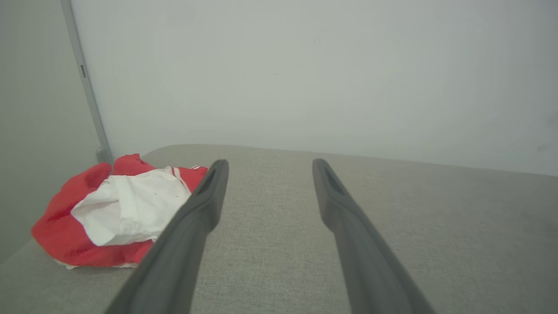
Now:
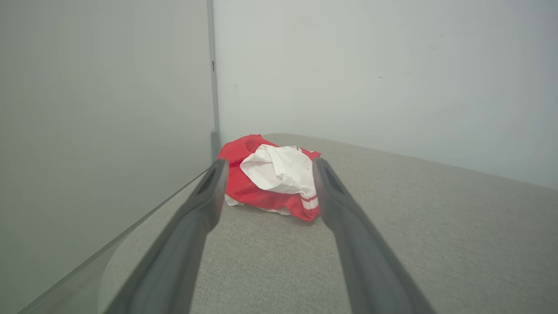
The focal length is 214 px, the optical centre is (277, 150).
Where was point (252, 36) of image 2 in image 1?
[127, 33]
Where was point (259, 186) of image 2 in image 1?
[93, 241]
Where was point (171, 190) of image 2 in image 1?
hidden
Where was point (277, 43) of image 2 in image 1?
[159, 41]
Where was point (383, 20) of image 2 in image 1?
[269, 15]
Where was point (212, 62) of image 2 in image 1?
[82, 66]
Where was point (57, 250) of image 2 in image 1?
out of view
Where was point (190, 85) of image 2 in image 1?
[49, 98]
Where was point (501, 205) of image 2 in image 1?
[387, 195]
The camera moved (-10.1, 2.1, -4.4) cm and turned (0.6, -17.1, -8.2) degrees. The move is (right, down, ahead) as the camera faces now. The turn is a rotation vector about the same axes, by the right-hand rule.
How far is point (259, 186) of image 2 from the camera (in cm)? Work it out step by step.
In image 1: (93, 241)
Lens distortion: too large to triangulate
Depth by eye ≈ 29.1 cm
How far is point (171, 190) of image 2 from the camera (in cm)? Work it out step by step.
In image 1: hidden, so can't triangulate
Depth by eye ≈ 79.0 cm
